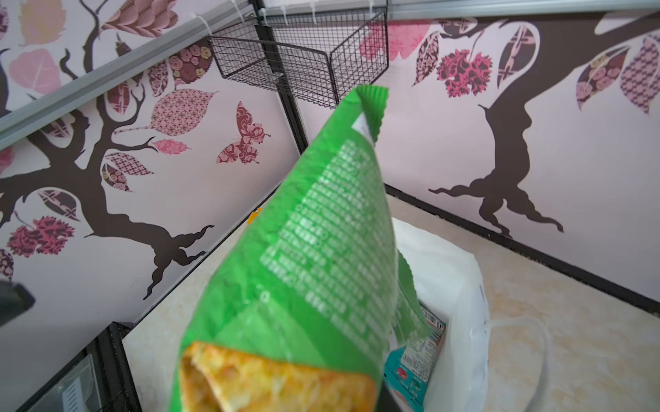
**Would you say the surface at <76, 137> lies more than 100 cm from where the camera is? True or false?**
false

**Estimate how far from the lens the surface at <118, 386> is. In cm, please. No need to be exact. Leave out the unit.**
50

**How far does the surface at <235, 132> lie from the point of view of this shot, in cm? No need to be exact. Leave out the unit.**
67

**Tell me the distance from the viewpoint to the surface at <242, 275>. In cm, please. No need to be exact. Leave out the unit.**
5

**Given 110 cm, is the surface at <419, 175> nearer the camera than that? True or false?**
true

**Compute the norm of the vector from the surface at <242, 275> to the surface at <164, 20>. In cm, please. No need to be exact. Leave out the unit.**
63

